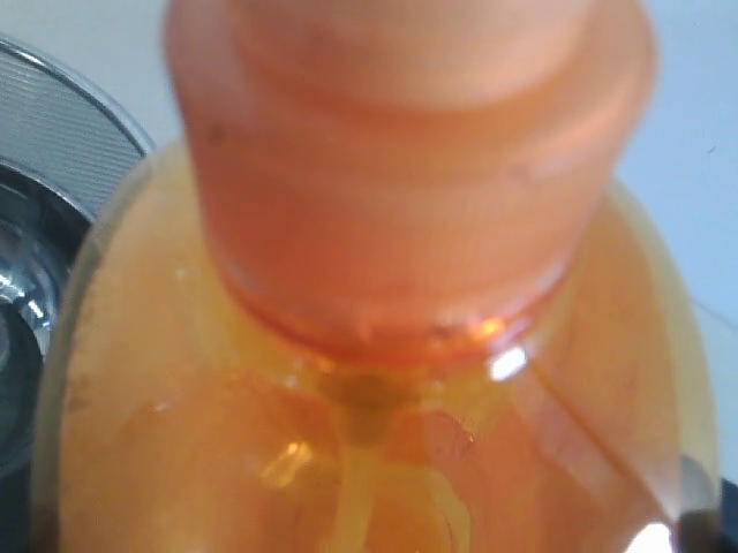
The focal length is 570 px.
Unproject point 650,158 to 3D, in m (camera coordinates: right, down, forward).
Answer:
(0.185, -0.060, 0.374)

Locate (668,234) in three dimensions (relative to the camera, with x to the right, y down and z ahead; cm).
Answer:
(20.8, -1.1, 39.8)

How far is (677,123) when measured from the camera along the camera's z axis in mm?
354

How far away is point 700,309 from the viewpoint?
15.52 inches

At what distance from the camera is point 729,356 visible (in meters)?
0.38

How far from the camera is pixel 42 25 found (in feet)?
1.04

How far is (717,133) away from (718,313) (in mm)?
127

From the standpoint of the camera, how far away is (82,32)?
32.5 centimetres

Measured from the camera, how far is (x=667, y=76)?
341 millimetres

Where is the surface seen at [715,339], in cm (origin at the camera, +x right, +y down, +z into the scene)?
(23.1, 5.9, 38.1)

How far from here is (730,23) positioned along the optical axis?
30.9 cm

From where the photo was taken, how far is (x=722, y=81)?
328 mm

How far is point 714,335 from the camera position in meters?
0.38
